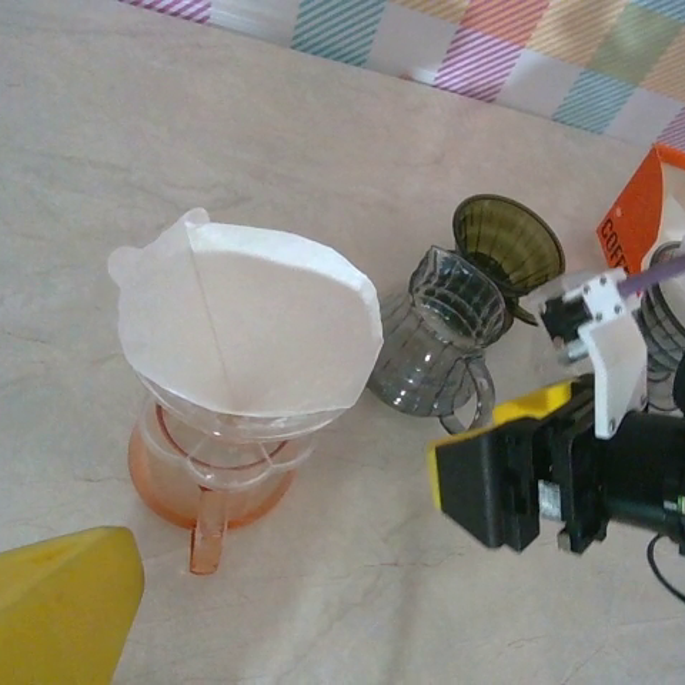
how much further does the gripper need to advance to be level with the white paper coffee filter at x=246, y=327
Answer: 159 millimetres.
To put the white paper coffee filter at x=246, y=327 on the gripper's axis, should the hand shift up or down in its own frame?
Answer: Down.
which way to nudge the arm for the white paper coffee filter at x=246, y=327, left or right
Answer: Left.
